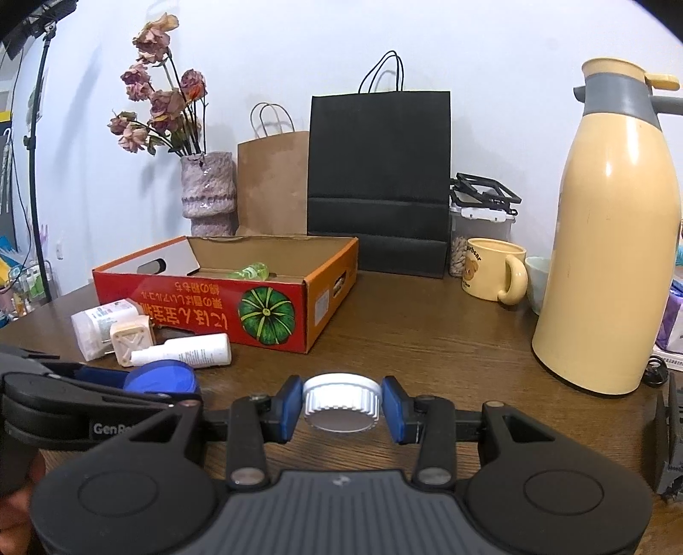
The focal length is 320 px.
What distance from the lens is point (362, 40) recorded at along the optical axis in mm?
498

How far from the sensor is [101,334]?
26.1 cm

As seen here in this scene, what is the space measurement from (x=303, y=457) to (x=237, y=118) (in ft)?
2.540

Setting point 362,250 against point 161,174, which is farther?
point 161,174

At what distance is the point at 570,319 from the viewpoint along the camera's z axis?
231 mm

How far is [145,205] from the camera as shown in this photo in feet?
2.797

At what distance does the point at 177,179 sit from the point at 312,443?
2.877 feet

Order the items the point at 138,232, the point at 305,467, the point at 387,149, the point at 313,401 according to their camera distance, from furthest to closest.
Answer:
the point at 138,232, the point at 387,149, the point at 305,467, the point at 313,401

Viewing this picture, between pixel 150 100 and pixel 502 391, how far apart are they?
2.533 feet

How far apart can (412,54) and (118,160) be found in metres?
1.009

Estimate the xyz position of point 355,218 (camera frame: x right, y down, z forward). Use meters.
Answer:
(0.022, -0.160, 0.547)

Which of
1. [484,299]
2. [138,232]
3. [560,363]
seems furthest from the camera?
[138,232]

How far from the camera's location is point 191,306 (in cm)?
30.9

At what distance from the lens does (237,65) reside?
594mm

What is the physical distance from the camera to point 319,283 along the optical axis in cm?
30.3

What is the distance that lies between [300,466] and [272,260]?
0.397 metres

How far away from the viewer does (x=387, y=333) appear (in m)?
0.342

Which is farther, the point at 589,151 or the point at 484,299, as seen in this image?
the point at 484,299

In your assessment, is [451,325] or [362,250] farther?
[362,250]

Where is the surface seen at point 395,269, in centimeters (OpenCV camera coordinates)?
(9.2, -6.9, 55.0)

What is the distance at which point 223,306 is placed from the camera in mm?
298

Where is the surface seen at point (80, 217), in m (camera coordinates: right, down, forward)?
(-1.182, -0.408, 1.014)

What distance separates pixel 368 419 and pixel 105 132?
1338 millimetres
